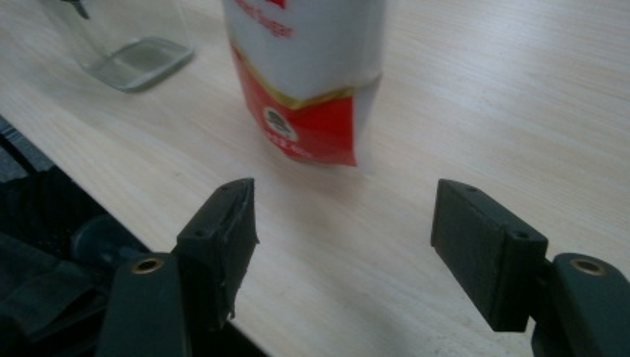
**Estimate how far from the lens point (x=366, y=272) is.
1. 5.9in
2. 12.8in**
1.

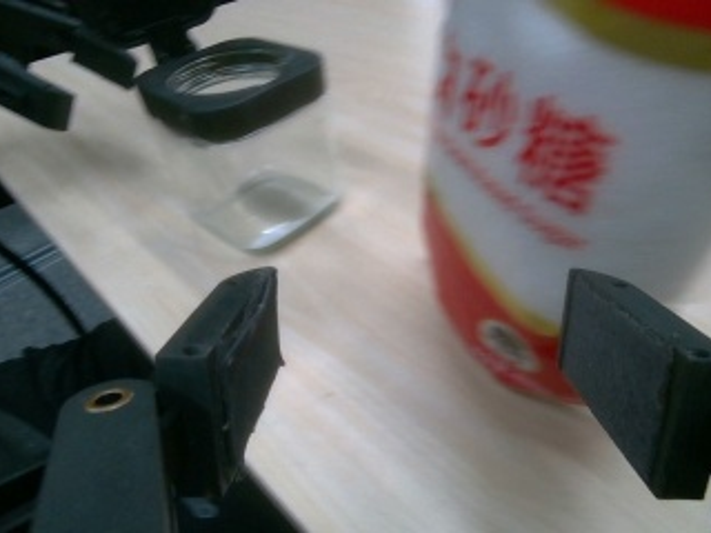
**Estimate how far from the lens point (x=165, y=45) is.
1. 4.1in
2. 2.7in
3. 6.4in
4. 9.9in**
4.

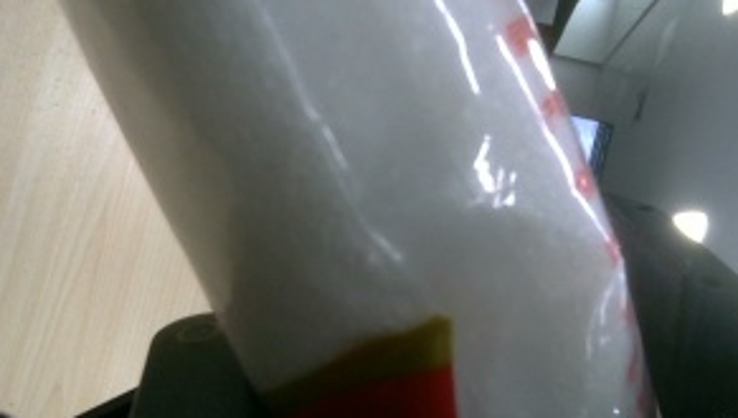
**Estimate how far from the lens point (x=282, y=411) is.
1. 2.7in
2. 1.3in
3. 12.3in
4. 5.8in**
1.

